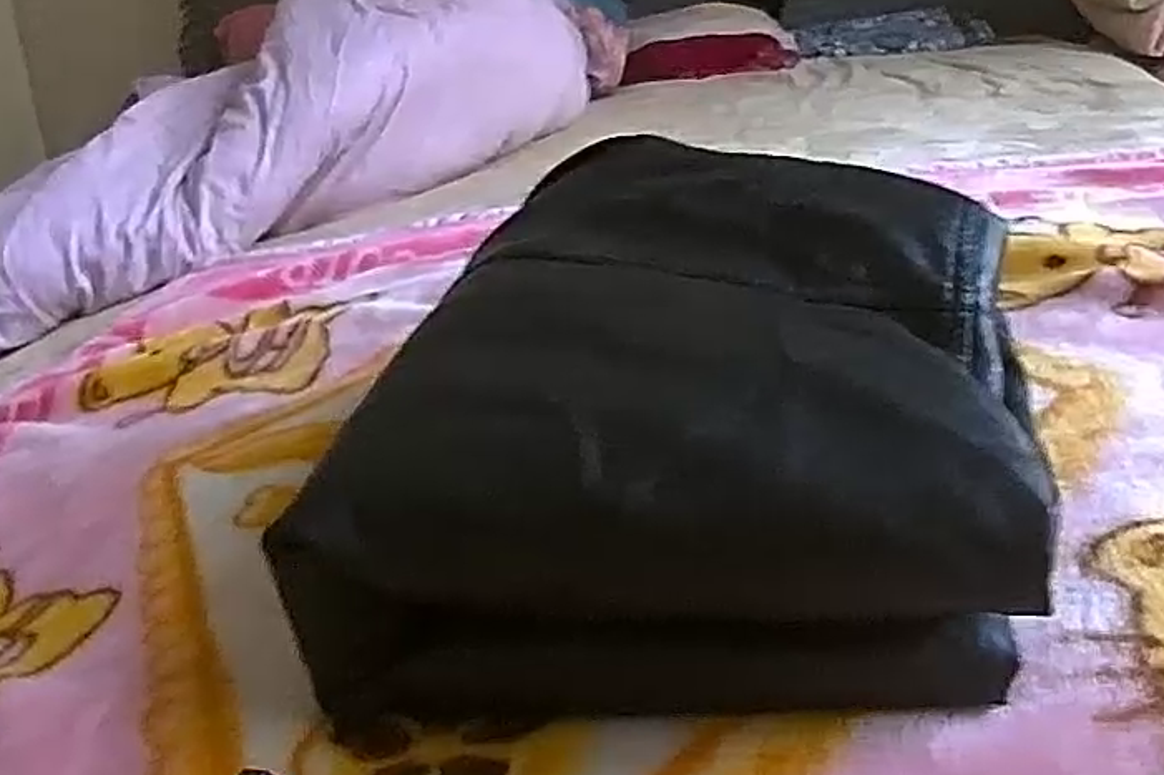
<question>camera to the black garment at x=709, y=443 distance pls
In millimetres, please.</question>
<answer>258</answer>
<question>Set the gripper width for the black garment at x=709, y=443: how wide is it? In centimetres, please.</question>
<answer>19.2</answer>
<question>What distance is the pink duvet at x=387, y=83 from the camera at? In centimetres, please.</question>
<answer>103.9</answer>
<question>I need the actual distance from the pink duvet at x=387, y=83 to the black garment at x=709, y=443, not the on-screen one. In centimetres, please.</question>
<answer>97.6</answer>
